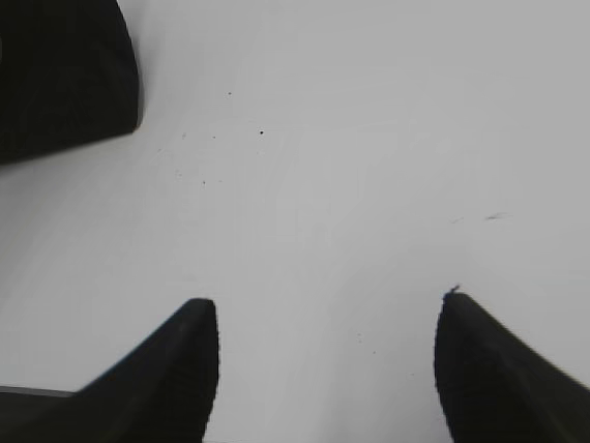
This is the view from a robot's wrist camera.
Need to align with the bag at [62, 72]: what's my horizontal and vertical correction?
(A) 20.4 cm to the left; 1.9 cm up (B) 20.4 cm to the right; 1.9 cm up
A
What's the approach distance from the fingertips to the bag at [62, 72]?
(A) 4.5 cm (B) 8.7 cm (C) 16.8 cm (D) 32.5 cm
D
